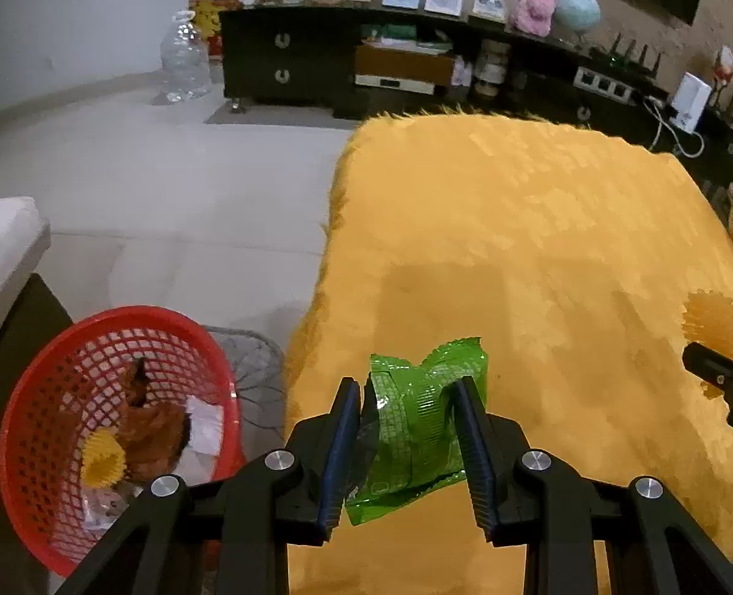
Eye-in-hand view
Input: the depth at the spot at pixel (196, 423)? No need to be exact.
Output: About 28cm.
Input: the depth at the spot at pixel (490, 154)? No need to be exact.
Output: About 45cm.
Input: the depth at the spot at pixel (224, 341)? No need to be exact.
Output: About 45cm.
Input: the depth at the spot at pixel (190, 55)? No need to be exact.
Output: About 133cm.
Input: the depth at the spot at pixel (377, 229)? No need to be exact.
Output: About 33cm.
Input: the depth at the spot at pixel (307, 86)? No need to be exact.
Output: About 123cm.
